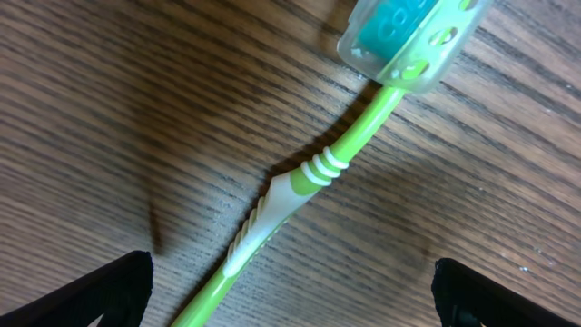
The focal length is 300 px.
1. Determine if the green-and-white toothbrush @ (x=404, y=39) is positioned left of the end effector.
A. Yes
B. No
B
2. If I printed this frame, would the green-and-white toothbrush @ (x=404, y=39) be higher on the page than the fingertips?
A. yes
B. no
A
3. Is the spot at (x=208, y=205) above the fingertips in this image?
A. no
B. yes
B
